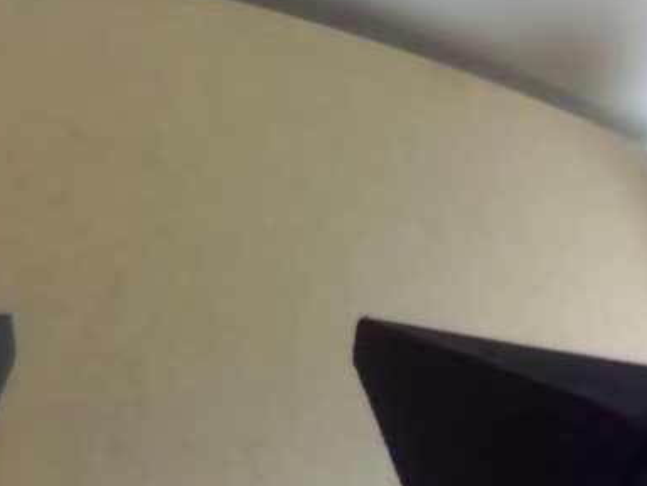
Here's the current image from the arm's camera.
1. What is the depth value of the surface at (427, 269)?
40.2 centimeters or so.
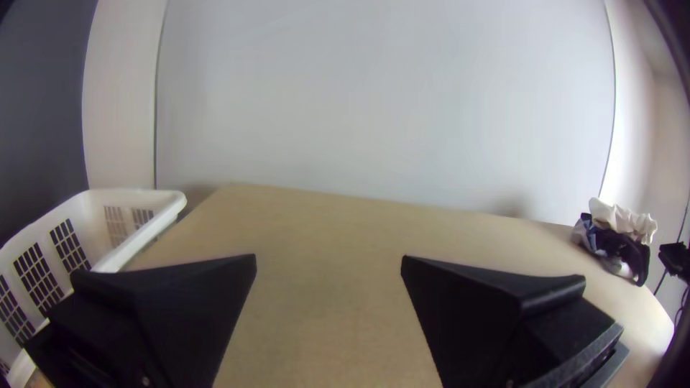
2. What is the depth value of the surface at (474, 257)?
34.6 centimeters or so.
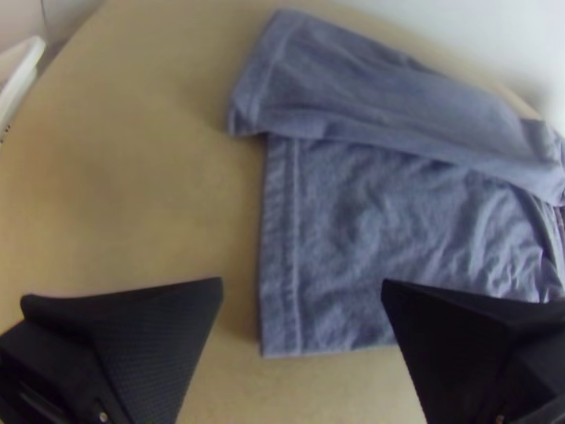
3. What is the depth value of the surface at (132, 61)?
19.2 centimeters or so.
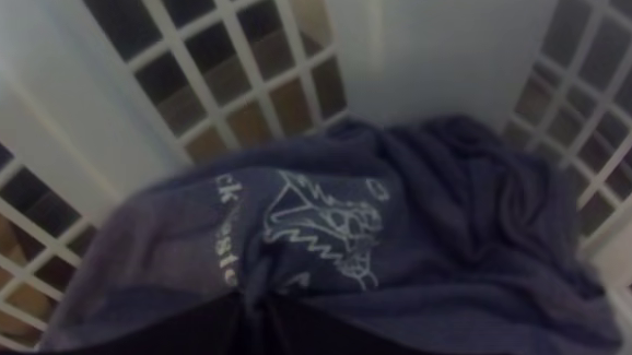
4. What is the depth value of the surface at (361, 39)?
16.3 centimeters or so.
